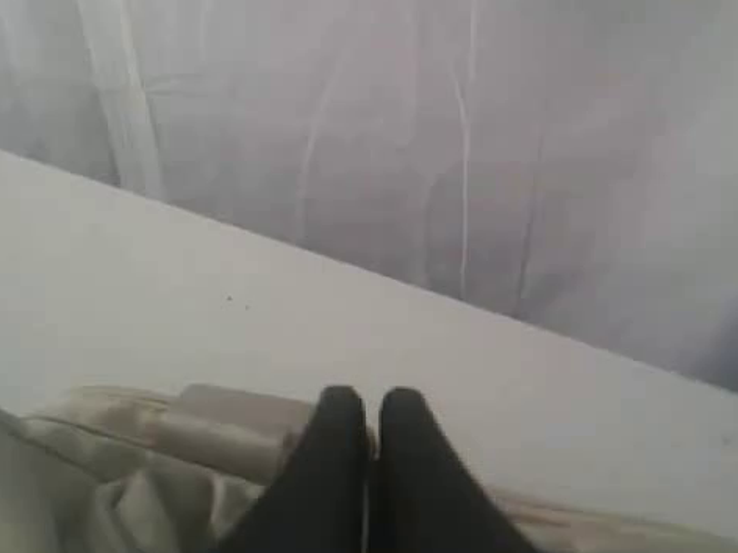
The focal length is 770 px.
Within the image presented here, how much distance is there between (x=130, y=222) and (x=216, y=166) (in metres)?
0.10

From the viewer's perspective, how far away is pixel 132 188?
76.7 cm

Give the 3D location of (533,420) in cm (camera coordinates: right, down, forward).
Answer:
(9.3, 8.2, 44.2)

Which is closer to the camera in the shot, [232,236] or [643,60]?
[643,60]

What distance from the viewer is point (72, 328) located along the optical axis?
510 mm

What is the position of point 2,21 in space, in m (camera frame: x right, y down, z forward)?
(-0.352, -0.246, 0.735)

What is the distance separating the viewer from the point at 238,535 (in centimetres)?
7.8

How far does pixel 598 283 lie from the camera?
53.1 centimetres

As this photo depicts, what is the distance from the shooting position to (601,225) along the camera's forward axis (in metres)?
0.51

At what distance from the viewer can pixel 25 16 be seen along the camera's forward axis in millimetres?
714

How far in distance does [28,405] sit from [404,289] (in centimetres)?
25.0

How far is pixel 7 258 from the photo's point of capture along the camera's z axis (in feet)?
1.88

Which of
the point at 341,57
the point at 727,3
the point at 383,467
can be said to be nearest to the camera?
the point at 383,467

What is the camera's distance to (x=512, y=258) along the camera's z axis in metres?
0.56

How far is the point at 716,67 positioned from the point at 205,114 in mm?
409

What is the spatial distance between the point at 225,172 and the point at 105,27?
162 mm

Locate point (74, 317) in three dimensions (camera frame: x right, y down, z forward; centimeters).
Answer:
(-19.7, 2.7, 51.9)

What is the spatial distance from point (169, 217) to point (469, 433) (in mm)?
318

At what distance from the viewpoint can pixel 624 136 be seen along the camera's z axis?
466 millimetres

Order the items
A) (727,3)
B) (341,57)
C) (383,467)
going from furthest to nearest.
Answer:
(341,57), (727,3), (383,467)

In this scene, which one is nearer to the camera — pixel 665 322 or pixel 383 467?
pixel 383 467

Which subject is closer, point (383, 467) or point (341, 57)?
point (383, 467)

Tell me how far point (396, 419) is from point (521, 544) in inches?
1.19
